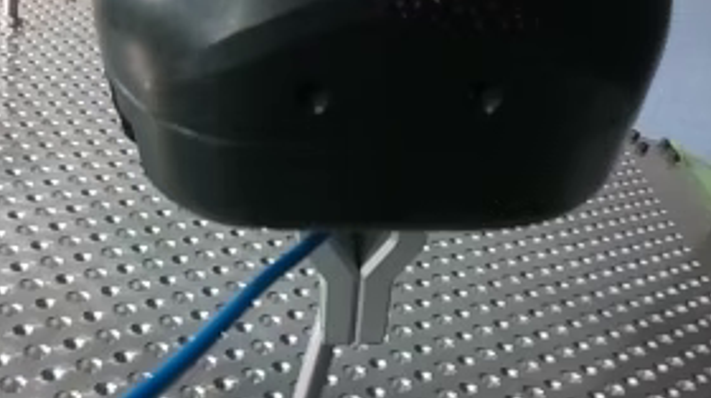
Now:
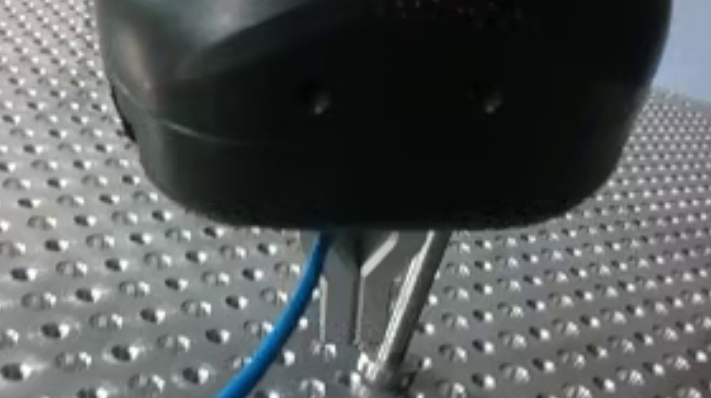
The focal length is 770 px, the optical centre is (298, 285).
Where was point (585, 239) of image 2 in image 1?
[470, 305]
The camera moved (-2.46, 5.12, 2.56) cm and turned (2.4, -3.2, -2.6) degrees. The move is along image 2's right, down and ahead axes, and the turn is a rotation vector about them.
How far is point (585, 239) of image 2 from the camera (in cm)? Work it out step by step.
Match in image 1: (470, 305)
Lens distortion: small
With the camera's turn undone = (470, 305) rotated by (-2.4, 3.2, 2.6) degrees = (514, 347)
Parallax in y = 347 - 239 = 108 px
Pixels from centre = 347 - 285 = 62 px
Depth = (focal length * move down - pixels from centre * move ahead) / parallax = (770 * 5.12 - 62 * 2.56) / 108 = (3942.4 - 158.72) / 108 = 3783.68 / 108 = 35.0 cm
